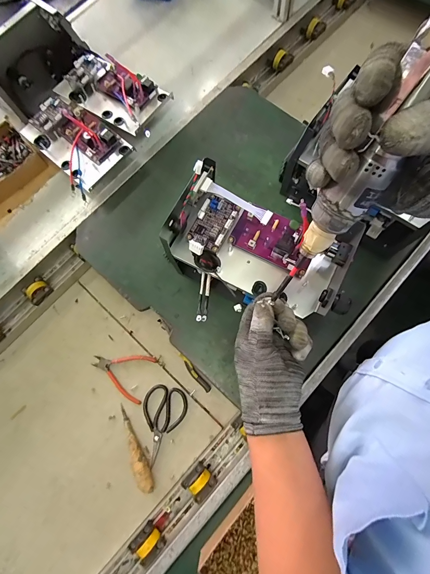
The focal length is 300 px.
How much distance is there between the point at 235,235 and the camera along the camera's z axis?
50.5cm

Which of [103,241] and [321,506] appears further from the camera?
[103,241]

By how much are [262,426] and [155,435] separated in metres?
0.407

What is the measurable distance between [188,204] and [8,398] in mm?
610

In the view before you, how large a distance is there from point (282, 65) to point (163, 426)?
98.3 centimetres

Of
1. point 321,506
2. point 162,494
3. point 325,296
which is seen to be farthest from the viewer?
point 162,494

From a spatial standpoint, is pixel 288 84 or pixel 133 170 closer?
pixel 133 170

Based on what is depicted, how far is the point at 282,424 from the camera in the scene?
32.1cm

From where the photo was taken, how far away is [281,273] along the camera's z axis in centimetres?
48.8

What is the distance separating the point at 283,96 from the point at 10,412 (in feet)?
3.527

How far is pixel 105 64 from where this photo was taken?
750 mm

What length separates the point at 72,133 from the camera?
0.691 metres

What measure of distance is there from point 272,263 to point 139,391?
42.4 centimetres

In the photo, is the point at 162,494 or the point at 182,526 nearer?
the point at 182,526

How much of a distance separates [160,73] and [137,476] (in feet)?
3.157

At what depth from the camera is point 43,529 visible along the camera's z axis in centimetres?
62.5

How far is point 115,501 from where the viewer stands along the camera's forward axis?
630mm

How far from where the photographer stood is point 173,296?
2.062 ft

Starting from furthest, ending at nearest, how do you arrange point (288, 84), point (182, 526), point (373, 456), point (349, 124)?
point (288, 84) > point (182, 526) > point (373, 456) > point (349, 124)

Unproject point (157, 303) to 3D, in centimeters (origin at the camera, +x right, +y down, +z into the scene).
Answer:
(-12.2, 3.6, 63.4)

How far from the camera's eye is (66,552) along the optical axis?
0.616 meters

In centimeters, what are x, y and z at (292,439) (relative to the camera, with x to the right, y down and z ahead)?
(8.6, 17.0, 33.0)

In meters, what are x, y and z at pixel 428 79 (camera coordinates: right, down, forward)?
(0.123, -0.119, 0.170)
